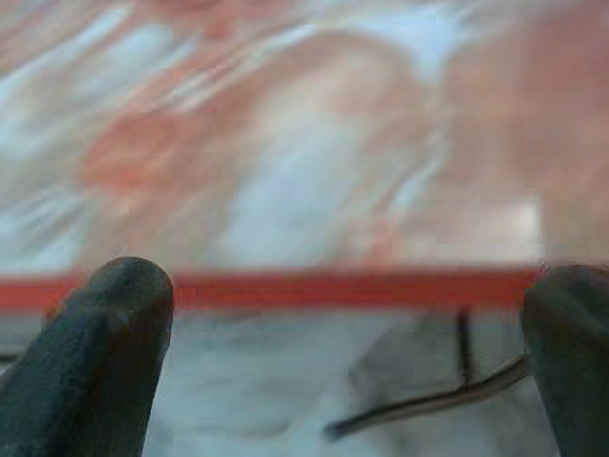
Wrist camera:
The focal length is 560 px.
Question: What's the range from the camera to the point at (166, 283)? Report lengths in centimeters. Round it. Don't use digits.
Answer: Ten centimetres

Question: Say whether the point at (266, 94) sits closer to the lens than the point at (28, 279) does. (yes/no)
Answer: No

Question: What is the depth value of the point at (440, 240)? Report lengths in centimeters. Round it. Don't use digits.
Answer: Thirteen centimetres

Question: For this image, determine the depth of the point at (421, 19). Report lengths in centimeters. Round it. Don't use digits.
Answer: Nineteen centimetres

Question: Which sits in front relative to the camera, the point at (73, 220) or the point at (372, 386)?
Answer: The point at (73, 220)

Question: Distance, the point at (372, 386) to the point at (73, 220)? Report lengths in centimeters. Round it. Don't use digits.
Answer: Seventy-six centimetres

